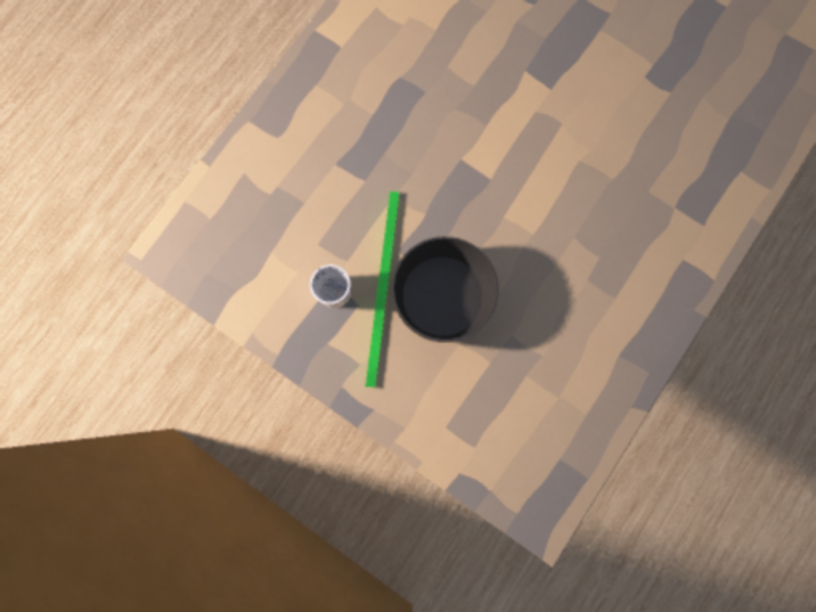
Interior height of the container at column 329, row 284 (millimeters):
54 mm
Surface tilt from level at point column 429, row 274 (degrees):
0 deg
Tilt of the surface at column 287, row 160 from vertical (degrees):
90 deg
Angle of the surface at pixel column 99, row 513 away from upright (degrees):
0 deg
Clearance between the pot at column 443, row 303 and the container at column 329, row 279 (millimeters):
55 mm
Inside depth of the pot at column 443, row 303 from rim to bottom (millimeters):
59 mm
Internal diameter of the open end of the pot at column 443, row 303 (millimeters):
134 mm
